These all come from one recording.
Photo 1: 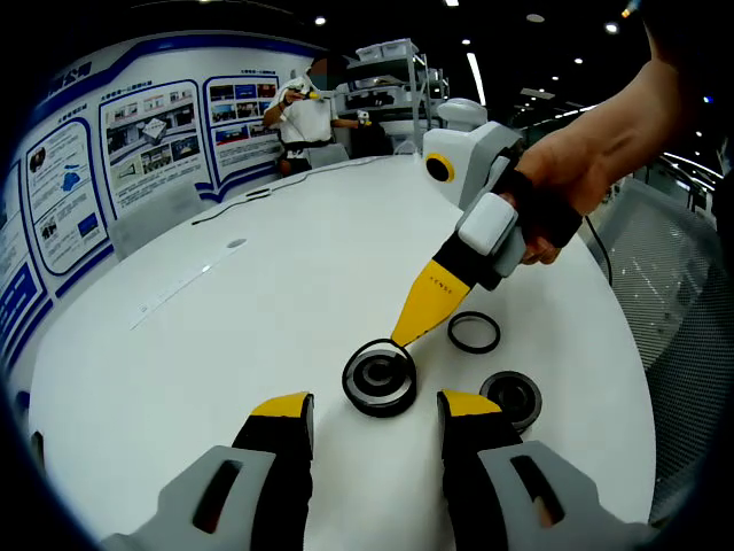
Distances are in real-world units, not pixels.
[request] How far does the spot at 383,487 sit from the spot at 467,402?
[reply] Around 6.7 cm
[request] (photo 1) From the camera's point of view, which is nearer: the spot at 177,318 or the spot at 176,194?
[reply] The spot at 177,318
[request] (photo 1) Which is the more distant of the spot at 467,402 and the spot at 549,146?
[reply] The spot at 549,146
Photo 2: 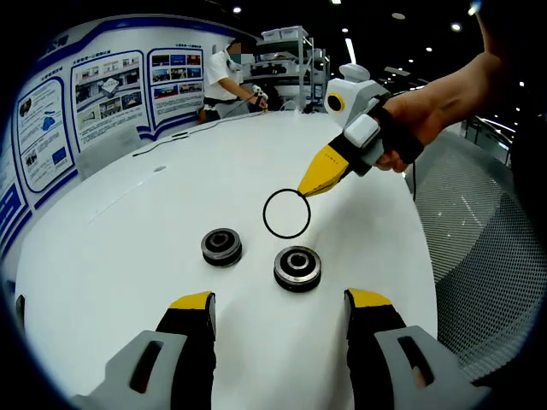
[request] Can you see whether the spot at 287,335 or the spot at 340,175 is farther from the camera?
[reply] The spot at 340,175
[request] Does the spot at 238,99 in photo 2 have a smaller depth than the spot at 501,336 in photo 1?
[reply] Nope
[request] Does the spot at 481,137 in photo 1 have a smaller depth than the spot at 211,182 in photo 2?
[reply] Yep
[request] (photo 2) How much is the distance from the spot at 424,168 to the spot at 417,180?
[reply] Around 3.8 cm
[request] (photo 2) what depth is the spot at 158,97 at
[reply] Around 157.7 cm
